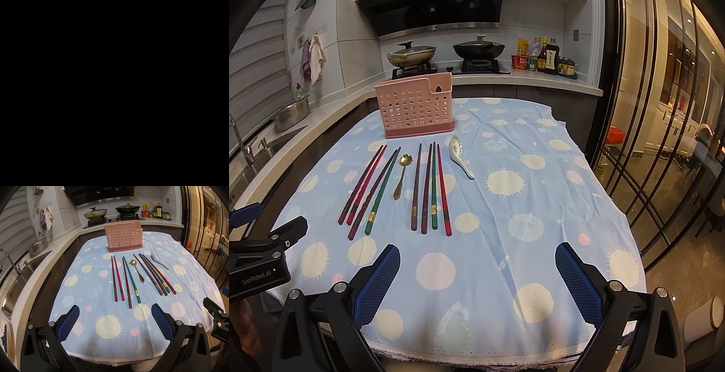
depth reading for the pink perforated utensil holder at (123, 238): 38.9 centimeters
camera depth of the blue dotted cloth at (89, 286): 29.3 centimeters
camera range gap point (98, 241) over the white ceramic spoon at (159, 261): 26.4 centimeters
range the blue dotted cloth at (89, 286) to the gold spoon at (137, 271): 18.0 centimeters
